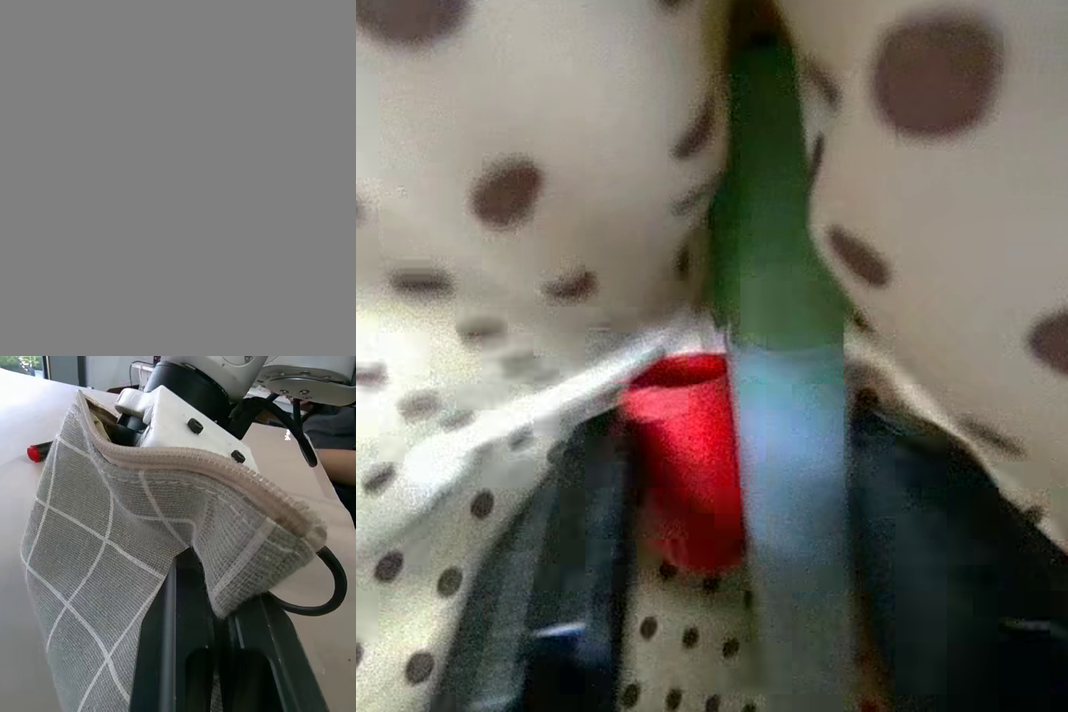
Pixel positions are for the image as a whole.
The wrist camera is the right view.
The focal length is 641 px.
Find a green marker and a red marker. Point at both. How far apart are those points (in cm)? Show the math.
Green marker: at (773, 293), depth: about 7.5 cm
Red marker: at (684, 455), depth: about 9.1 cm
Difference across the image: about 2.4 cm
Depth difference = 9.1 - 7.5 = 1.6 cm
Total distance = sqrt(difference across the image^2 + depth difference^2) = sqrt(2.4^2 + 1.6^2) = 2.9 cm
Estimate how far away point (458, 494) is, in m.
0.10
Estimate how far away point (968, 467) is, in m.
0.08
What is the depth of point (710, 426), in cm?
9.0
